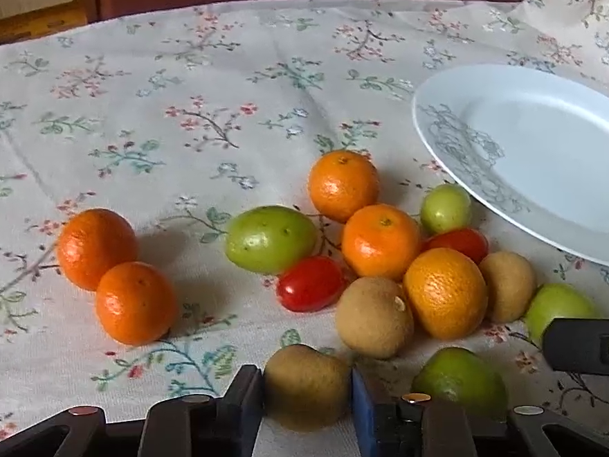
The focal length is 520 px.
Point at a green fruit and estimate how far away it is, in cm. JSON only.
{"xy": [273, 237], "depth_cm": 19.7}
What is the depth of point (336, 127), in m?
0.292
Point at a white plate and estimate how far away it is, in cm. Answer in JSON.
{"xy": [549, 153], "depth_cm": 28.9}
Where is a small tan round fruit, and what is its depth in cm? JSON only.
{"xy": [372, 309], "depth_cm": 17.4}
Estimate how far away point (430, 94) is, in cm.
30.5
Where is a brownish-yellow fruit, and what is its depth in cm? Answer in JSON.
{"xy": [307, 384], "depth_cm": 14.5}
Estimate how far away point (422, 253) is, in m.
0.191
